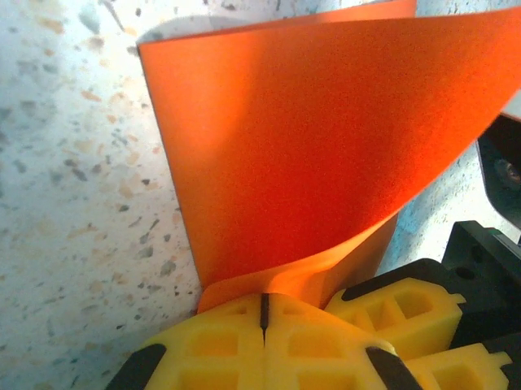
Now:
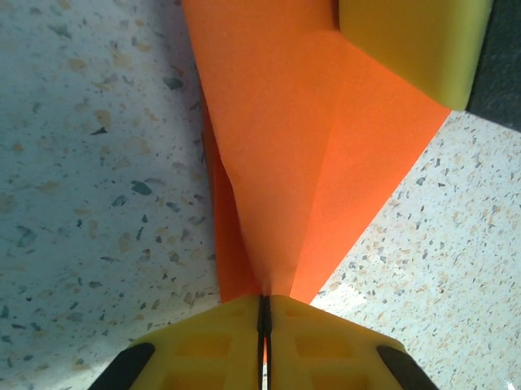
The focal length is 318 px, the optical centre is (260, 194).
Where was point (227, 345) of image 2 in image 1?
on the gripper
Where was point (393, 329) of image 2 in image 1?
out of view
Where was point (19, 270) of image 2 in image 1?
out of view
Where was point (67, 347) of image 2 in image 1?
out of view
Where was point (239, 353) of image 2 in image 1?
on the gripper
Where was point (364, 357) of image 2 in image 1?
on the gripper
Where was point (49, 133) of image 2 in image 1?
out of view
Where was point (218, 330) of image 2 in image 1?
on the gripper
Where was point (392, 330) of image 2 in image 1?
out of view
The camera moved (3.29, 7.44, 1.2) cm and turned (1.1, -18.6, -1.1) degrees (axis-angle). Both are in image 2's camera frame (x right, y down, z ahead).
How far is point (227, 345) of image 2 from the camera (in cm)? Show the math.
In image 1: it moves with the camera, so can't triangulate
Depth: about 7.0 cm
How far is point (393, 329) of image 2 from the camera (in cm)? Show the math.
In image 1: out of view, so can't triangulate
Depth: about 13.8 cm
